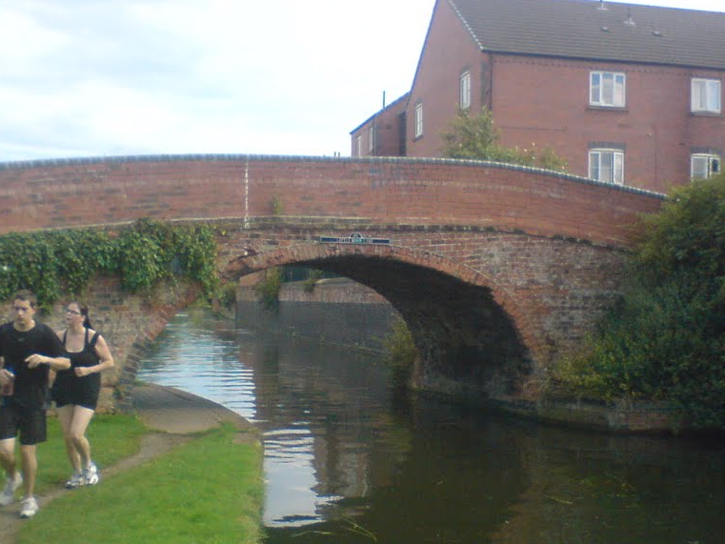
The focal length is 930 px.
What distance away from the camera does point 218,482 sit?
9.26 metres

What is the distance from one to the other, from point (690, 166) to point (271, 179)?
18188mm

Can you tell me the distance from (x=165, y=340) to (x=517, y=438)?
31303 millimetres

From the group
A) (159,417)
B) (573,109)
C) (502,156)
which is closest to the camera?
(159,417)

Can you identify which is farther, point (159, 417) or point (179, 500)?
point (159, 417)

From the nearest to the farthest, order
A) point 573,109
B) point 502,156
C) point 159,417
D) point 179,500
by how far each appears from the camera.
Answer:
1. point 179,500
2. point 159,417
3. point 502,156
4. point 573,109

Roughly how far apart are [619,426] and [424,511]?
21.4 ft

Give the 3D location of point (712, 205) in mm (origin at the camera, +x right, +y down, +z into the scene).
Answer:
(6129, -1168, 16258)

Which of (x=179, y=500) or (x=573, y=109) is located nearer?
(x=179, y=500)

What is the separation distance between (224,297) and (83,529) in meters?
9.95

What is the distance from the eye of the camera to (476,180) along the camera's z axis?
675 inches

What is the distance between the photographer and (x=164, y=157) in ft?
50.0

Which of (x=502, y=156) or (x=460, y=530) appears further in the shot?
(x=502, y=156)

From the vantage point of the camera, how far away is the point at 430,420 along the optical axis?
18016mm

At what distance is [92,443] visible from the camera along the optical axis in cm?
1130

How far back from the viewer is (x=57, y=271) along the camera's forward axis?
46.0 feet

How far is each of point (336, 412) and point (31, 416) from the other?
11.2 metres

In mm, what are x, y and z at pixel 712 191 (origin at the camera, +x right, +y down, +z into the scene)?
(6129, -1401, 16265)

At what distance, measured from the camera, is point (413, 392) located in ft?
76.4

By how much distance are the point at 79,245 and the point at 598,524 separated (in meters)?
8.65

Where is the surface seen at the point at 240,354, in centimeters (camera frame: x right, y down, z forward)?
(-455, 309, 3455)

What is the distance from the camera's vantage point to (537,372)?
1776 centimetres

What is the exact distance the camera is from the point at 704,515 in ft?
33.8
